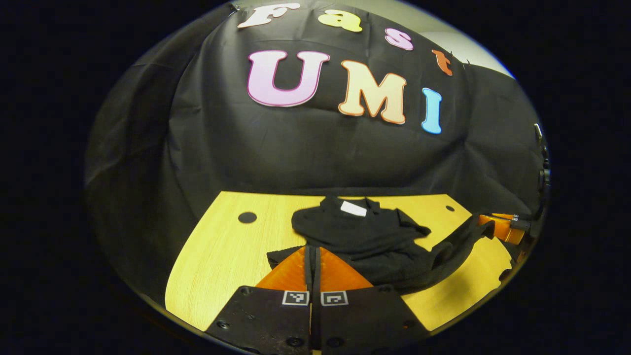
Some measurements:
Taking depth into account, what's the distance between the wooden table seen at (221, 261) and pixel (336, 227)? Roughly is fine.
27 cm
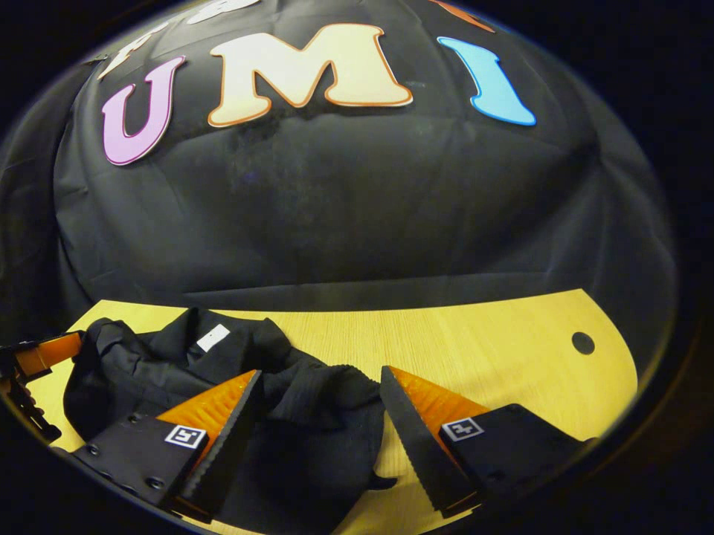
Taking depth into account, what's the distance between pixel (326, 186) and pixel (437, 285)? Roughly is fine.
32 cm
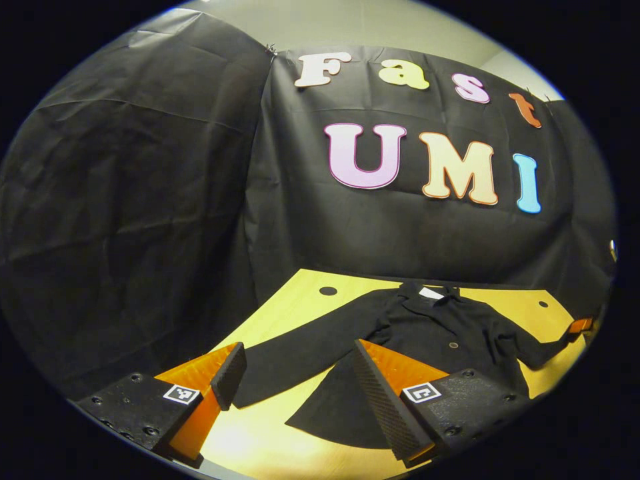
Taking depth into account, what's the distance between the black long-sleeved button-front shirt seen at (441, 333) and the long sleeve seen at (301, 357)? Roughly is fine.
28 cm
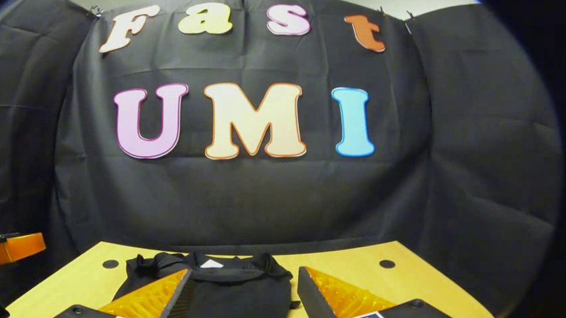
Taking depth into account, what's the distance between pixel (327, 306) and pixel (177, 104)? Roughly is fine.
82 cm
